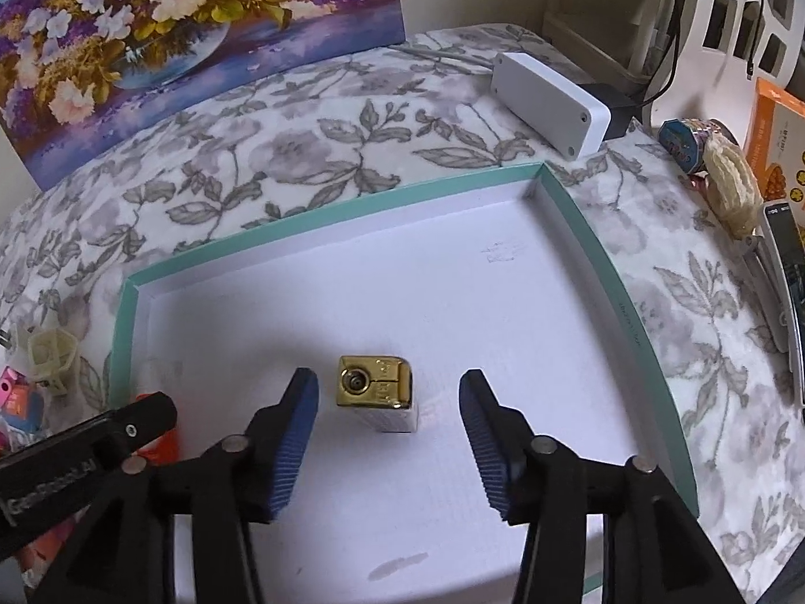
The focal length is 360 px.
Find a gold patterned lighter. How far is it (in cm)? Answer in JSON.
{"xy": [373, 385], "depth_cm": 9.6}
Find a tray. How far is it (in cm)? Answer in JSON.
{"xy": [486, 271], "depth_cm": 20.0}
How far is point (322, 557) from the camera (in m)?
0.134
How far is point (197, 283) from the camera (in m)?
0.218
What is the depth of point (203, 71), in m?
0.325
